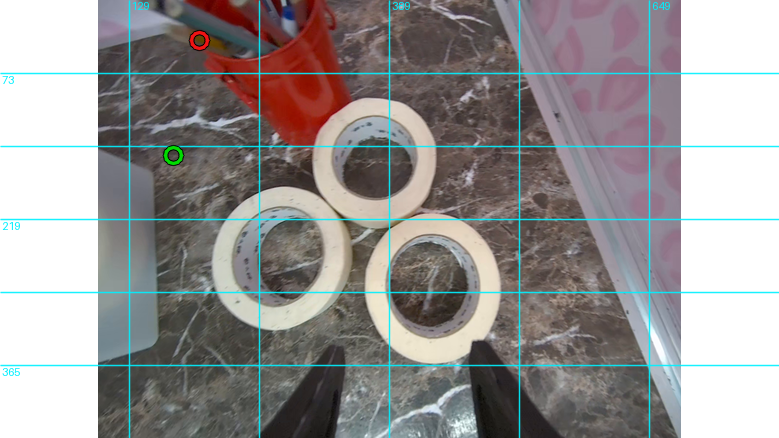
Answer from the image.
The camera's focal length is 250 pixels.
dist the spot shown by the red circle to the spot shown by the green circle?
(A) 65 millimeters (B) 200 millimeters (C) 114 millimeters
B
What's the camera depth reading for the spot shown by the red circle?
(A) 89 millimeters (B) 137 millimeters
B
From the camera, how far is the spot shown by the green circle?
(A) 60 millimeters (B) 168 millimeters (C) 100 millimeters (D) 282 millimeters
D
